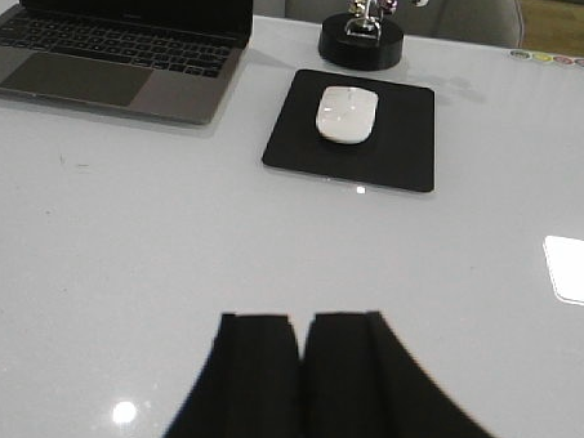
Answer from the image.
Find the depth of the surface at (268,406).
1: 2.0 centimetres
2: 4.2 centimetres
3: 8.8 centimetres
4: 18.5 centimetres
3: 8.8 centimetres
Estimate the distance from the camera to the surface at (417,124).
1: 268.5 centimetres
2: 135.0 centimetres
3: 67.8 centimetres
3: 67.8 centimetres
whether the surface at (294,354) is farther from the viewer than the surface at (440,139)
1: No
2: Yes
1: No
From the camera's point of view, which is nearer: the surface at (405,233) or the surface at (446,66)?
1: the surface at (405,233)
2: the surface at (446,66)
1: the surface at (405,233)
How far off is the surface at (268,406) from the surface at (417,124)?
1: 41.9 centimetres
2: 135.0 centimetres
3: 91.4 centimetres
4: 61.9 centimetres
4: 61.9 centimetres
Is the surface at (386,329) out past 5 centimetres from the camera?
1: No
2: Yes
2: Yes
